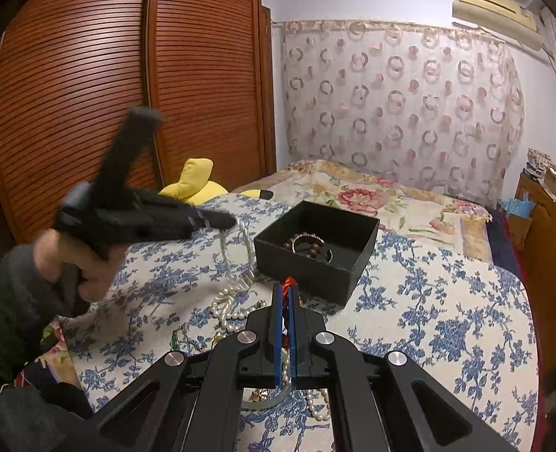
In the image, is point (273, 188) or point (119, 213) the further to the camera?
point (273, 188)

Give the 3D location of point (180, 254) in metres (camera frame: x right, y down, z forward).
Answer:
(-0.162, 0.045, 0.358)

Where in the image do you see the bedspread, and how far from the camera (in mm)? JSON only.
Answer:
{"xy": [437, 319], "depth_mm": 212}

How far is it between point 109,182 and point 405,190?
4.595ft

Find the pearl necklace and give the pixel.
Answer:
(235, 315)

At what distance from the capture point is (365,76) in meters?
1.608

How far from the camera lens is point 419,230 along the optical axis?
87.3 centimetres

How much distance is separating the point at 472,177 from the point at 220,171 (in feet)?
6.524

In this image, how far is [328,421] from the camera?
139 millimetres

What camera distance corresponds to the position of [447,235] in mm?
818

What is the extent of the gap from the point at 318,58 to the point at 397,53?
741 mm

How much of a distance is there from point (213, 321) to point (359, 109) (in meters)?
2.091

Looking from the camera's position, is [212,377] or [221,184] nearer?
[212,377]

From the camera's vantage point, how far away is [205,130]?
3.325 ft

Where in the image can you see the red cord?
(289, 284)

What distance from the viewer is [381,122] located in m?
1.742

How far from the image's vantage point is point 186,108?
2.879 ft

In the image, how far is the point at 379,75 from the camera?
1536 millimetres

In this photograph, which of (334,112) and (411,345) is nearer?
(411,345)

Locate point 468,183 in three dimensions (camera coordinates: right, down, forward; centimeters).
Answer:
(164.8, -39.4, 148.1)
